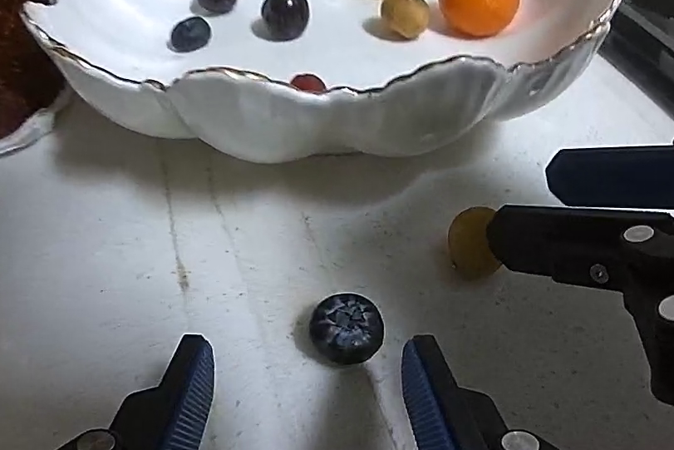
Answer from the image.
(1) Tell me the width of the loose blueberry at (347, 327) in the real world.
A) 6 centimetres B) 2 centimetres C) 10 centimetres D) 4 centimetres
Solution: B
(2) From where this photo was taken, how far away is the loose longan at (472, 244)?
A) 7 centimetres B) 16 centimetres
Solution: B
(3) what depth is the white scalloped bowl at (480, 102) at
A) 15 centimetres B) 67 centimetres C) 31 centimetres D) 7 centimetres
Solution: A
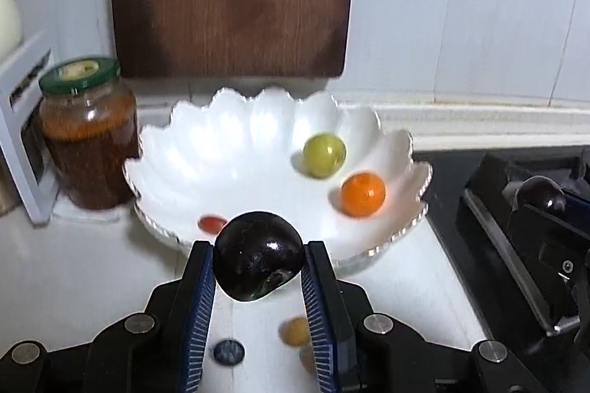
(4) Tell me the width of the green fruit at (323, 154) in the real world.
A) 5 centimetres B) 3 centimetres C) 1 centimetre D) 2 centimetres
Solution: A
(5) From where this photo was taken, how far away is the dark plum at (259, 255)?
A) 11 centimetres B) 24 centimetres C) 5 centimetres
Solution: A
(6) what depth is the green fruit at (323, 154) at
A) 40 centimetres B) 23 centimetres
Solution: A
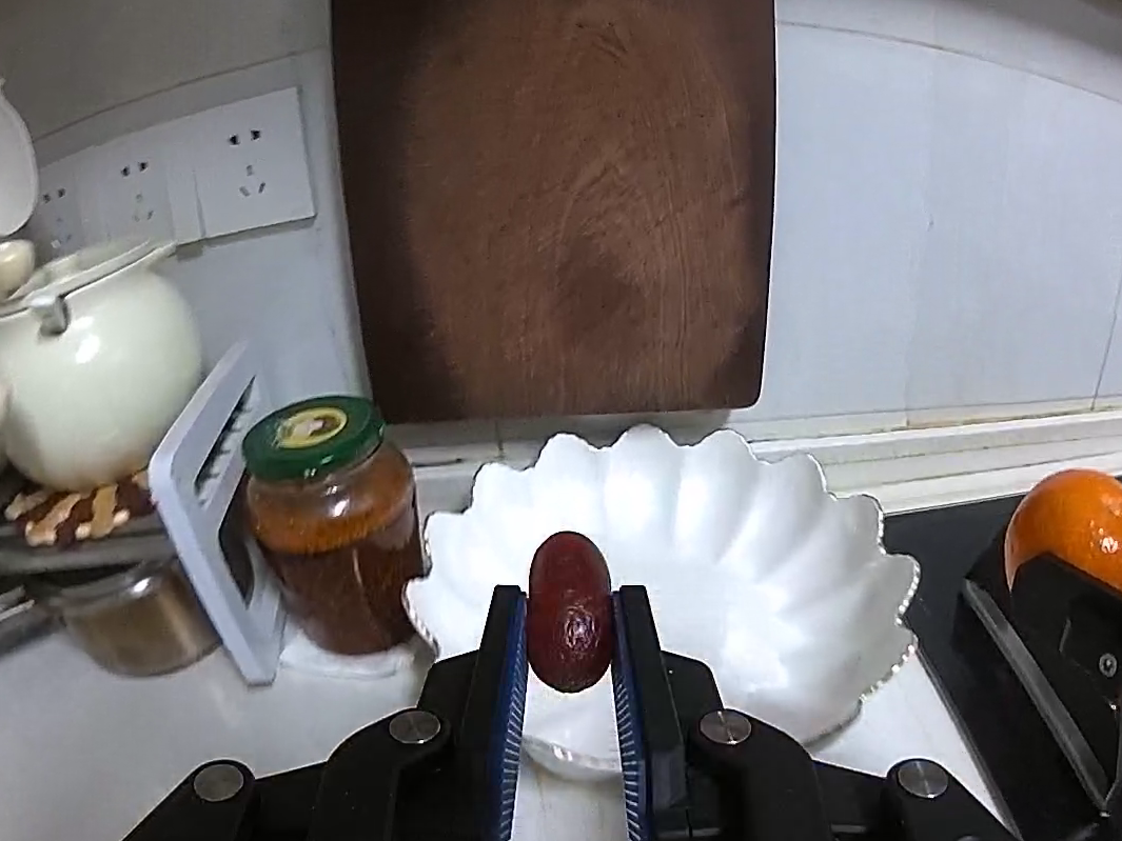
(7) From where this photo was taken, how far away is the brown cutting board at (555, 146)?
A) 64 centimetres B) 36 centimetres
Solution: B
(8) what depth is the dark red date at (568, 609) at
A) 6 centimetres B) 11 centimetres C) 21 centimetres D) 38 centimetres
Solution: B
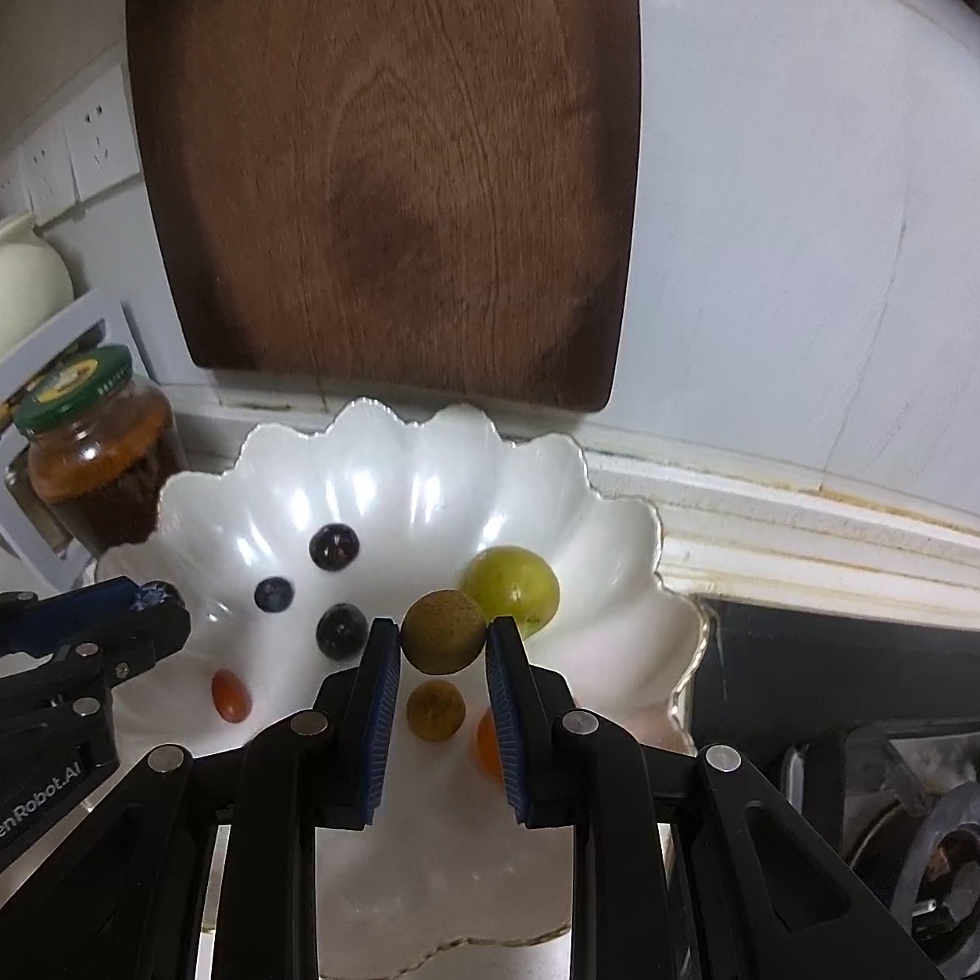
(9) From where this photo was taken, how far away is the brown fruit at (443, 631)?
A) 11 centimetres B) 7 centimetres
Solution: A
